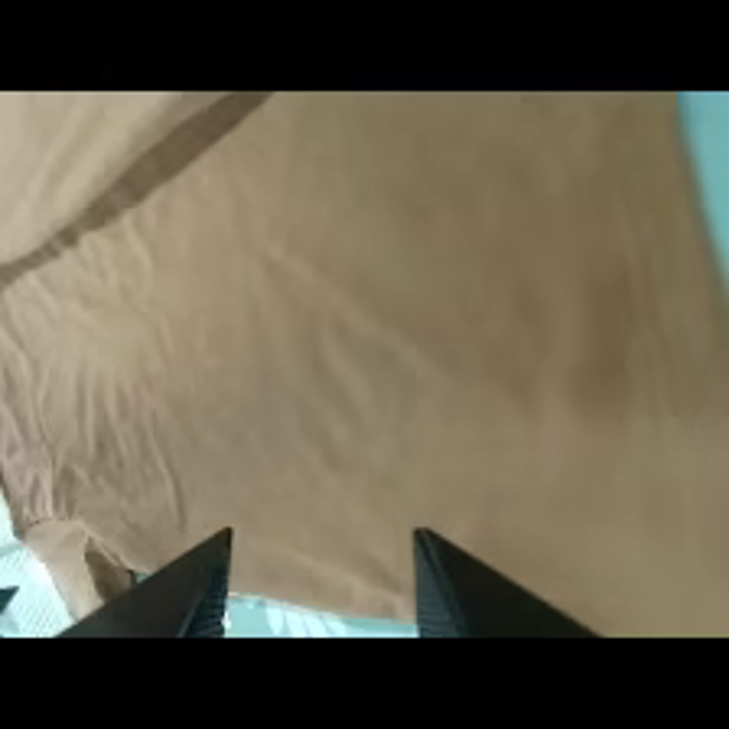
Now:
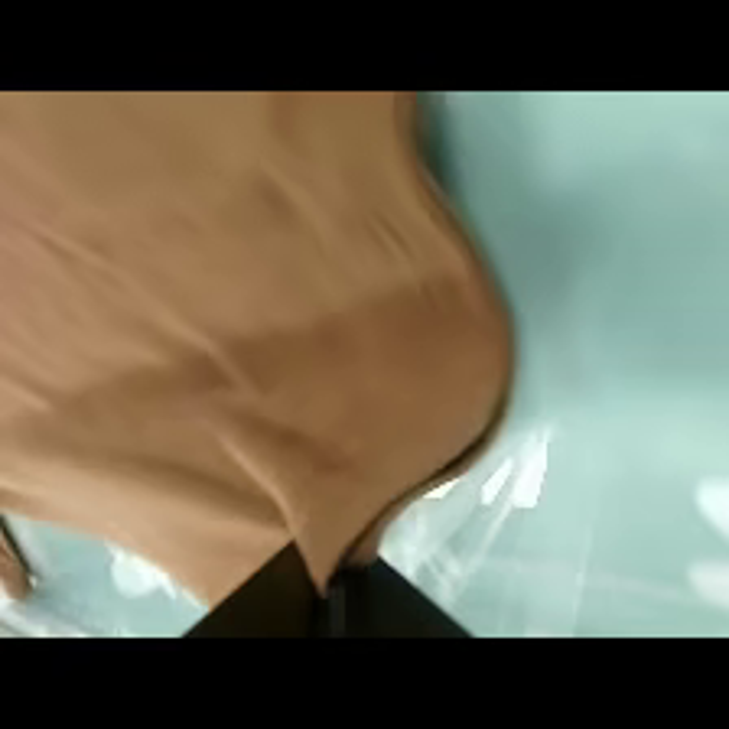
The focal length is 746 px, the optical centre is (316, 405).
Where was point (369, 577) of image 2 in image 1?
on the gripper
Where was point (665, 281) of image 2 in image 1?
out of view
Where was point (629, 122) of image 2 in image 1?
out of view
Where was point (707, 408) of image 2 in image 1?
out of view
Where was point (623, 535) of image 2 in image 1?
out of view
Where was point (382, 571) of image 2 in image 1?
on the gripper
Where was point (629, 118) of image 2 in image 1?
out of view
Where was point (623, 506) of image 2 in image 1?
out of view
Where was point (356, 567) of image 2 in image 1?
on the gripper
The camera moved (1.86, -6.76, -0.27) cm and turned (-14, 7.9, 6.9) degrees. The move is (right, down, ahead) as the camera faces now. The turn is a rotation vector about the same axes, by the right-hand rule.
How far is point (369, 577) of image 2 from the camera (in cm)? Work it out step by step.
Match in image 1: it moves with the camera, so can't triangulate
Depth ≈ 15.9 cm
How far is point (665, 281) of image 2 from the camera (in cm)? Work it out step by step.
Match in image 1: out of view, so can't triangulate
Depth ≈ 14.1 cm
